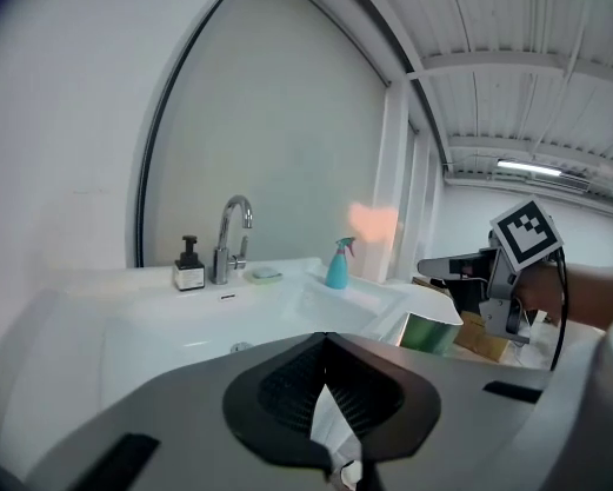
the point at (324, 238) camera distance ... 45in
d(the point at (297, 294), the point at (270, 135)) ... 28in
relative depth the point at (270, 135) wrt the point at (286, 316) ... 5in
